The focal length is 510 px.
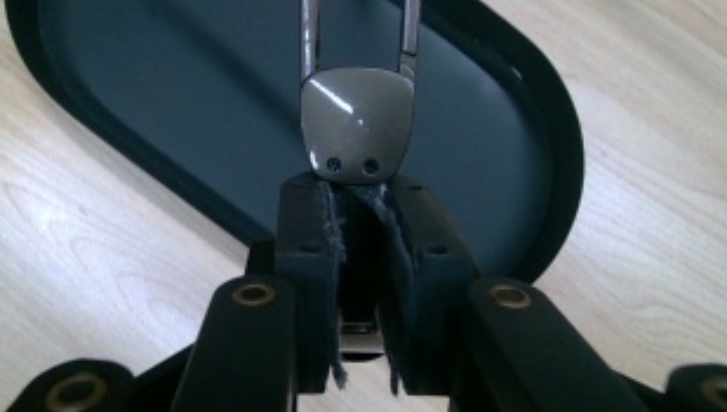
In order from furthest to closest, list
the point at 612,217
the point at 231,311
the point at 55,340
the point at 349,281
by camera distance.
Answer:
1. the point at 612,217
2. the point at 55,340
3. the point at 349,281
4. the point at 231,311

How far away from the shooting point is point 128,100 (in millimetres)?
250

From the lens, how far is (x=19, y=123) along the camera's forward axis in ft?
0.808

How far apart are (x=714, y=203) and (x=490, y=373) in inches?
10.71

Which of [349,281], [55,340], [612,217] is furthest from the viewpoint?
[612,217]

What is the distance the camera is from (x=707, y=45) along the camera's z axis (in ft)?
0.937

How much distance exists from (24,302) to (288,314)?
241 millimetres

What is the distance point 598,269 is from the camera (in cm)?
27.5

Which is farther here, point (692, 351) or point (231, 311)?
point (692, 351)

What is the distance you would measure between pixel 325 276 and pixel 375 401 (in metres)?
0.202

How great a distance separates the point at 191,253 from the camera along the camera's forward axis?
25.3 centimetres

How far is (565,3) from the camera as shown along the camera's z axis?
10.97 inches

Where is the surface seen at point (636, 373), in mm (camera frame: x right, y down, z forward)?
(137, 85, 275)

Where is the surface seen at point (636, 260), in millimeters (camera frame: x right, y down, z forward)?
(138, 28, 277)

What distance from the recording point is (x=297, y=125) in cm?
25.8

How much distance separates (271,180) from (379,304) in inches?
6.76

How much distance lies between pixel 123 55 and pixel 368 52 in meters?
0.126

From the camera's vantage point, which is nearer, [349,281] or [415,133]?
[349,281]

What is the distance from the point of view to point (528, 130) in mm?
271

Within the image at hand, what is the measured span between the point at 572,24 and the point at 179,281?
9.60 inches

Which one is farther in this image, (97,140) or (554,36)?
(554,36)

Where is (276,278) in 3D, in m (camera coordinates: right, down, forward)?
(-0.013, 0.011, 0.077)

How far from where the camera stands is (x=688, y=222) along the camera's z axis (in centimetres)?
28.1
